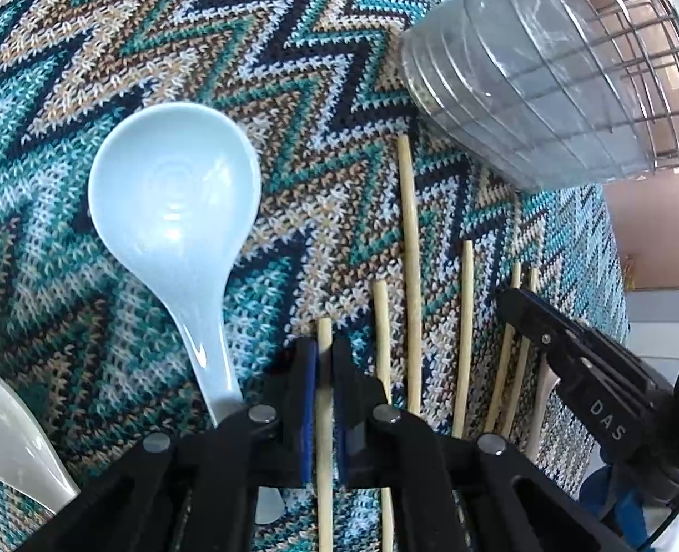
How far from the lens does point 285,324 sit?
0.380 ft

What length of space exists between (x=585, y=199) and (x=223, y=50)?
0.335m

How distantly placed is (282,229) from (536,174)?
15.0 cm

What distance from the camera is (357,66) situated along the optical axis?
5.26 inches

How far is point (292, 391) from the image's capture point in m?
0.092

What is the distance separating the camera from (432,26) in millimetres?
118

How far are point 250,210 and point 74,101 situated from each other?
75 millimetres

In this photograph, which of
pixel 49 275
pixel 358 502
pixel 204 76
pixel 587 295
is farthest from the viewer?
pixel 587 295

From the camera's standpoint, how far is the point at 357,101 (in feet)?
0.437

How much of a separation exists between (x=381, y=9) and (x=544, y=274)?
20.2 centimetres

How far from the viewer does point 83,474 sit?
0.251ft

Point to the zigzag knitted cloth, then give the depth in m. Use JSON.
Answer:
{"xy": [164, 22], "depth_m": 0.090}

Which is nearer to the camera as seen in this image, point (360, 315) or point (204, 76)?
point (204, 76)

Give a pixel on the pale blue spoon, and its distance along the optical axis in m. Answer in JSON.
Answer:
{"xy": [175, 200], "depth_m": 0.086}

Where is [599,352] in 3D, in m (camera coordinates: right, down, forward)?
(0.152, 0.047, 0.153)

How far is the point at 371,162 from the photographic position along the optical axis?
0.444 feet

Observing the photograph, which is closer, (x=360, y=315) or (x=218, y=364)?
(x=218, y=364)

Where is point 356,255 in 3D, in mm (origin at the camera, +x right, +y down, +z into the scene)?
(7, -8, 131)

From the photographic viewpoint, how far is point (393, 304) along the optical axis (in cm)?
13.9
